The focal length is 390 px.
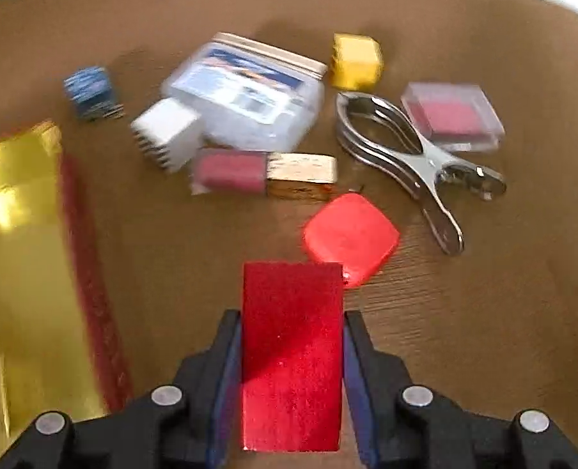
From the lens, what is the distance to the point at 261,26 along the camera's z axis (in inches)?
12.30

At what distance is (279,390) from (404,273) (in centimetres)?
15.2

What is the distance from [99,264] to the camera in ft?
0.653

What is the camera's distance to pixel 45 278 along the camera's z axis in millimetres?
194

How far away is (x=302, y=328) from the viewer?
110mm

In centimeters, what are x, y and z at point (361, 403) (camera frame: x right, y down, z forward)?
(1.7, 4.0, 8.4)

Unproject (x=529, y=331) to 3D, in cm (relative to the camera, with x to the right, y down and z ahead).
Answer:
(17.0, 7.2, 23.4)

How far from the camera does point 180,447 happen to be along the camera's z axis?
0.067 meters

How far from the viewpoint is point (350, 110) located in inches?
10.47

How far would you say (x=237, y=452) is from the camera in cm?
17.3

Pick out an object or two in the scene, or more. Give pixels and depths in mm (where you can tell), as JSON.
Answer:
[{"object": "yellow cube", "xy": [357, 62], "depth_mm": 261}, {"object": "gold-lined red box", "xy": [3, 298], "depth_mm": 185}, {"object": "metal clamp", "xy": [413, 157]}, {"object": "red rounded lid", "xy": [352, 236], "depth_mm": 211}, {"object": "gold-and-red case", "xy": [265, 174], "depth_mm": 220}, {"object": "flat red block", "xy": [291, 349], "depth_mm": 108}]

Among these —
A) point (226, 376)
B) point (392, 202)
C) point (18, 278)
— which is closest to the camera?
point (226, 376)

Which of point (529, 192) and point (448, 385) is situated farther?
point (529, 192)

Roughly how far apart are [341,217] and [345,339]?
0.115 metres

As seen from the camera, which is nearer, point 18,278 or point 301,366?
point 301,366

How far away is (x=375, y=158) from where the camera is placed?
0.829 feet

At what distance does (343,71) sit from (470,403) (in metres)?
0.244

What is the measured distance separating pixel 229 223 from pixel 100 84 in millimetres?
135
